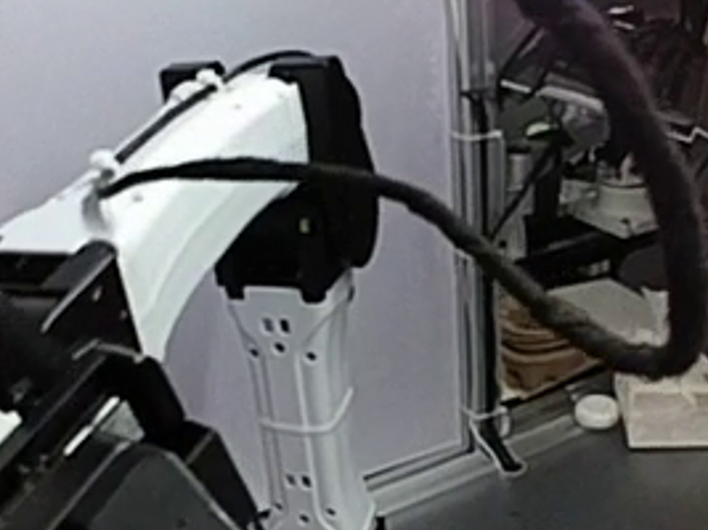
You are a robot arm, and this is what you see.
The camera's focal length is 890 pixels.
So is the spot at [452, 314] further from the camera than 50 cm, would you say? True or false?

true

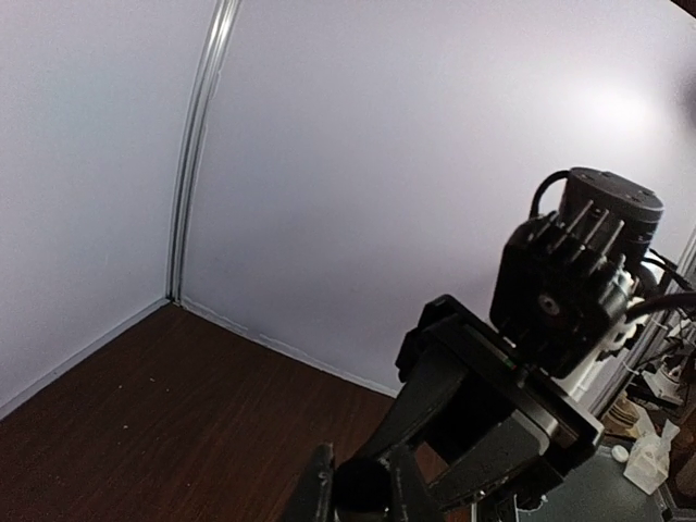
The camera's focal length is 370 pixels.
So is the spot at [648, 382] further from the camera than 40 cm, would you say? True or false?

true

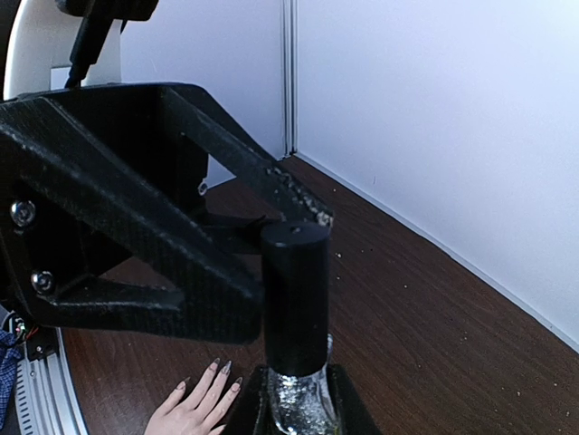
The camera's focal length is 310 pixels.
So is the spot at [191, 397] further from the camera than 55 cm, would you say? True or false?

false

